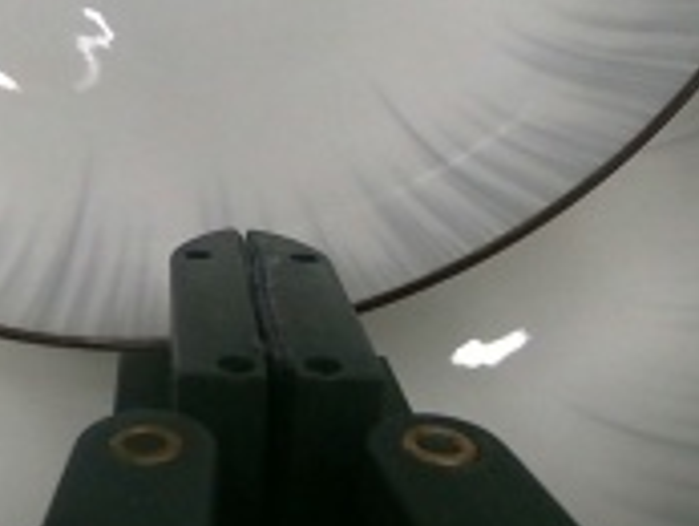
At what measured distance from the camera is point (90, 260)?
5.90 inches

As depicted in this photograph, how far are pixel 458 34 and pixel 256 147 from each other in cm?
4.0

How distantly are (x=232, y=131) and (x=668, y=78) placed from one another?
0.070 meters

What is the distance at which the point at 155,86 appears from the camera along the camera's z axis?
0.529 ft

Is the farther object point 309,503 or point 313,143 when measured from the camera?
point 313,143

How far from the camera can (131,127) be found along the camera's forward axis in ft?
0.522

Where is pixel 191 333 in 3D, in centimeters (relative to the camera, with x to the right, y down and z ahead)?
(-1.5, 0.7, 8.3)

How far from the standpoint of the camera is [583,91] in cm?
14.8

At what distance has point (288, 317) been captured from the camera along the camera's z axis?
0.281 feet

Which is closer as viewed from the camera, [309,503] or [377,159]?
[309,503]

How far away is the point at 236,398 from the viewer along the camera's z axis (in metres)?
0.077

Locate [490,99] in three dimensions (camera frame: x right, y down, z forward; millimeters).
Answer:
(23, -27, 156)

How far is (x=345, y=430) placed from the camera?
0.076 metres

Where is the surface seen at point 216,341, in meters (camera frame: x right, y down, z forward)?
(-0.013, 0.007, 0.082)

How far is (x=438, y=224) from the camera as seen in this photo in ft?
0.483

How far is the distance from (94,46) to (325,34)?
4.3cm

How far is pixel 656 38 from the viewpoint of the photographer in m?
0.142

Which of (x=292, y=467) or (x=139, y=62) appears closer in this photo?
(x=292, y=467)

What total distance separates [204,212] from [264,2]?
1.65 inches

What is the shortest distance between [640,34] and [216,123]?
70mm

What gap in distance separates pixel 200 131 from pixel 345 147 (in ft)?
0.088
